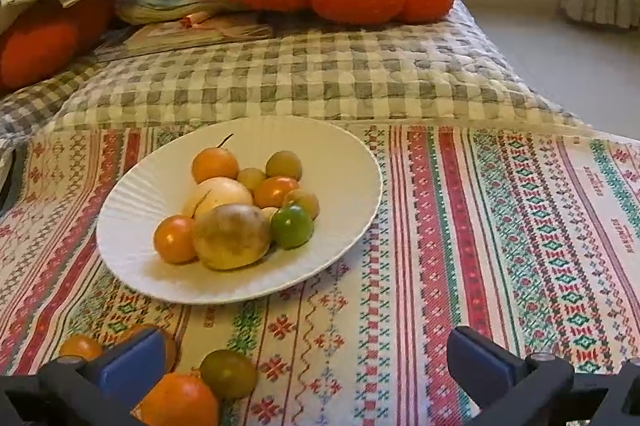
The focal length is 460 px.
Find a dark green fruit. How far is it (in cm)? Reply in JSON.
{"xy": [229, 374], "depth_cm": 24.0}
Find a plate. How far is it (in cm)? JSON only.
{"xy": [347, 172], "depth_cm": 34.4}
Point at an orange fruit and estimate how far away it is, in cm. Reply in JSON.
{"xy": [180, 409], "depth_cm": 21.2}
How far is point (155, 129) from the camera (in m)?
0.444
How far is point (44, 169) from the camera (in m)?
0.448
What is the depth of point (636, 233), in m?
0.304
